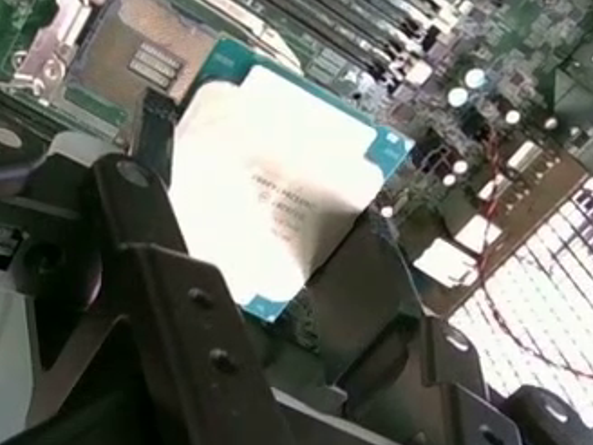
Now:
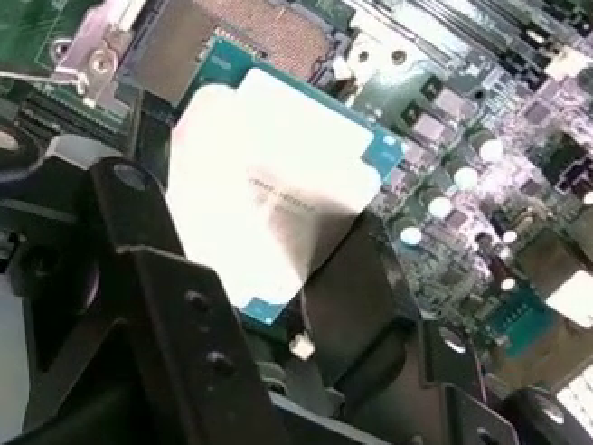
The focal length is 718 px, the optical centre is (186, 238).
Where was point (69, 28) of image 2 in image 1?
[26, 43]
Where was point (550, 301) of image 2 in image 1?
[417, 264]
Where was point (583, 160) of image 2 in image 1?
[439, 149]
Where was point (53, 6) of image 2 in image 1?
[13, 26]
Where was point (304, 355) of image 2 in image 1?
hidden
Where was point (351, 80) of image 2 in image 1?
hidden
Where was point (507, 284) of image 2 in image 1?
hidden
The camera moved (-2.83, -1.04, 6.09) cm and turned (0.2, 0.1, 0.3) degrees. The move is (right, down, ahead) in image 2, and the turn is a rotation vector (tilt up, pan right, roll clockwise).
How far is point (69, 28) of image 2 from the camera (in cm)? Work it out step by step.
In image 1: (26, 43)
Lens distortion: small
Corrected for the turn = (26, 43) rotated by (-0.2, -0.1, -0.3) degrees = (24, 46)
Parallax in x = 24 - 69 = -45 px
Pixels from centre = 24 - 186 = -162 px
Depth = (focal length * move right - pixels from centre * move ahead) / parallax = (718 * (-2.83) - (-162) * 6.09) / (-45) = (-2031.94 - (-986.58)) / (-45) = -1045.36 / (-45) = 23.2 cm
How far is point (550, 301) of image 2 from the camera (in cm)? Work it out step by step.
In image 1: (417, 264)
Lens distortion: small
Corrected for the turn = (417, 264) rotated by (-0.2, -0.1, -0.3) degrees = (416, 265)
Parallax in x = 416 - 550 = -134 px
Pixels from centre = 416 - 186 = 230 px
Depth = (focal length * move right - pixels from centre * move ahead) / parallax = (718 * (-2.83) - 230 * 6.09) / (-134) = (-2031.94 - 1400.7) / (-134) = -3432.64 / (-134) = 25.6 cm
